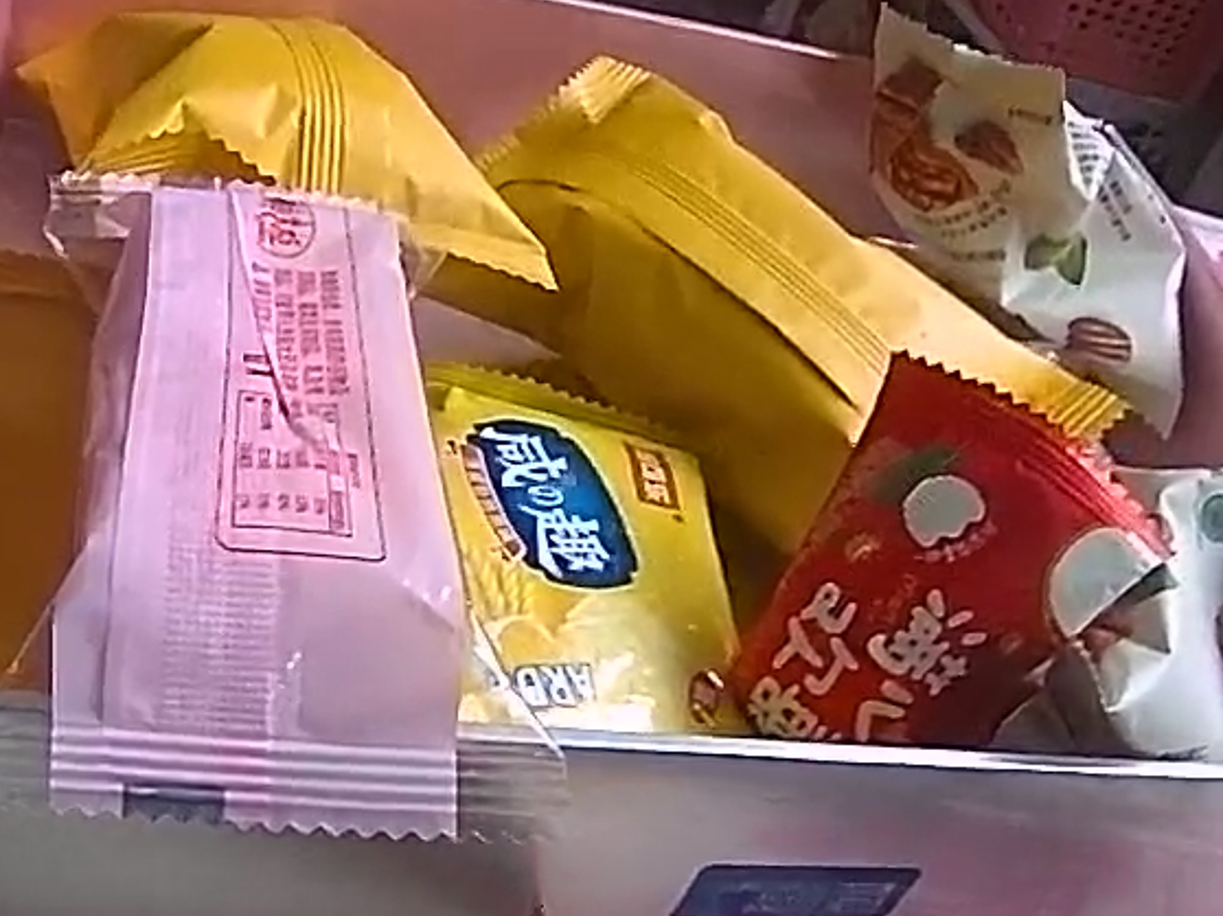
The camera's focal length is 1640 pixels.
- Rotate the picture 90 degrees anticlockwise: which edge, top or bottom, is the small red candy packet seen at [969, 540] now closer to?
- Top.
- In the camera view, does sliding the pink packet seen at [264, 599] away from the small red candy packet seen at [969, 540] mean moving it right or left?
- Left.
